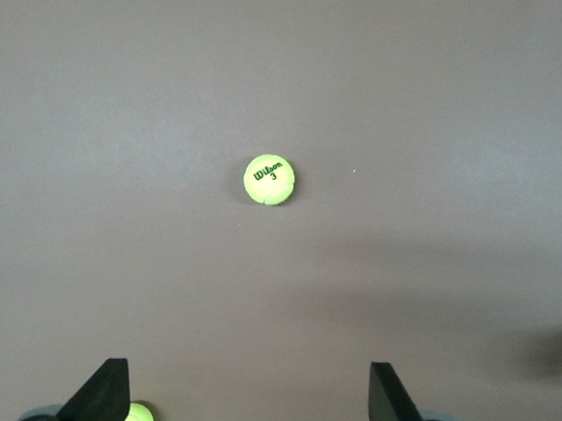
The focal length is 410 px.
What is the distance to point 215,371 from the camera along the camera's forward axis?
614 millimetres

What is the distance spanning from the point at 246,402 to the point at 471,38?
24.82 inches

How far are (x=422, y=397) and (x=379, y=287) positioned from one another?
18.5 cm

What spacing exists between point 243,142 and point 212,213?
0.11 metres

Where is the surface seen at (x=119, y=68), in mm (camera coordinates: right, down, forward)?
(-233, -204, 595)

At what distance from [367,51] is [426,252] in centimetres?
30.2

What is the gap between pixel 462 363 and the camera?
609 millimetres

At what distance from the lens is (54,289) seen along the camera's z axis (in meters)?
0.61

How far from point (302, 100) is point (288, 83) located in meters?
0.03

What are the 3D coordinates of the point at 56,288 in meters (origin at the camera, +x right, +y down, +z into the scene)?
(-0.343, 0.120, 0.611)

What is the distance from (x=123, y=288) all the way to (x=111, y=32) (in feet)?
1.23

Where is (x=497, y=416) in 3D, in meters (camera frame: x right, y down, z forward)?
(0.333, 0.317, 0.613)

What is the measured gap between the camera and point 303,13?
589 mm

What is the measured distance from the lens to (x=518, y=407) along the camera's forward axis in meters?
0.61

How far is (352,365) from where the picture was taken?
0.61 metres

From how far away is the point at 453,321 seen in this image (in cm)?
60.7

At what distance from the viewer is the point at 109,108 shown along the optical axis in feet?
1.96

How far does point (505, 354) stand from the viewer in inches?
23.95
